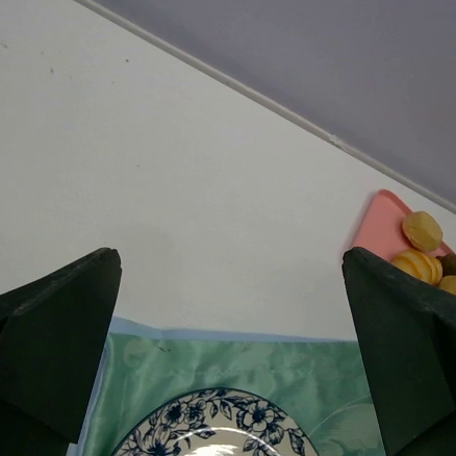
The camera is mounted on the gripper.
Which side of the fingers is the plate at (213, 422) on, and how far over (cm)? Use signs: + is right.
-2.2
Can you tell how far the plate at (213, 422) is from the camera (cm)?
33.0
